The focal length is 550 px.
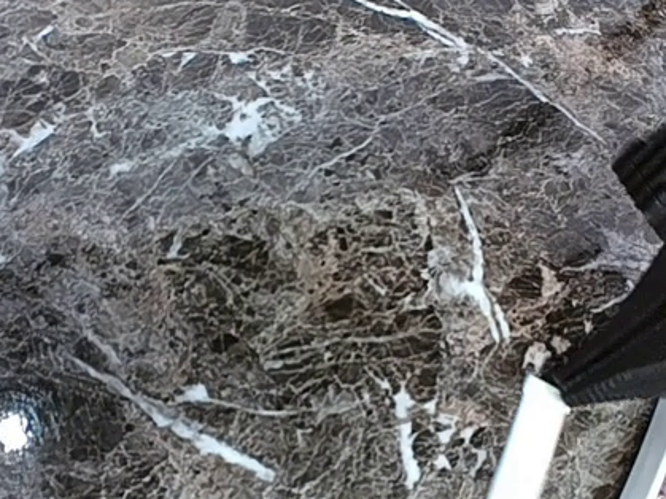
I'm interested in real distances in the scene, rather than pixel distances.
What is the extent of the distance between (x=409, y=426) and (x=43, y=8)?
249mm

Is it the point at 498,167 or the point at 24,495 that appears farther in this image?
the point at 498,167

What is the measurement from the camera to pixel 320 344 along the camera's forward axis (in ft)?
0.67

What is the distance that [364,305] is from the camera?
0.702ft

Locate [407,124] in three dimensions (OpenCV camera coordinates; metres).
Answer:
(0.034, -0.057, 0.244)

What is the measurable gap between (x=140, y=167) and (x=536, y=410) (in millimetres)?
195

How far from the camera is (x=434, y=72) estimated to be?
257mm

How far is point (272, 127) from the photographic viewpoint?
0.744 feet

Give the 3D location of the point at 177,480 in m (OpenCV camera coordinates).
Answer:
(-0.055, 0.082, 0.177)

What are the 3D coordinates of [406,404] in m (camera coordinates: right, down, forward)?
(0.029, 0.060, 0.206)

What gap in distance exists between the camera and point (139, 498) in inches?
6.79

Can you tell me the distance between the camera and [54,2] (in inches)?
8.66

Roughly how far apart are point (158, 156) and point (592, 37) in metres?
0.27

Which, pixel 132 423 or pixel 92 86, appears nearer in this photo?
pixel 132 423

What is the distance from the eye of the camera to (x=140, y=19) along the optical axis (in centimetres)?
22.7

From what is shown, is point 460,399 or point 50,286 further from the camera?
point 460,399

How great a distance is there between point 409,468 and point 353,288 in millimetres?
74

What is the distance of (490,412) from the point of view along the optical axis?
214 mm

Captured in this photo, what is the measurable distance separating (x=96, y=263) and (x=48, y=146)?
5.5cm

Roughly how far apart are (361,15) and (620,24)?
0.19 metres

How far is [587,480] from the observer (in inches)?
8.49
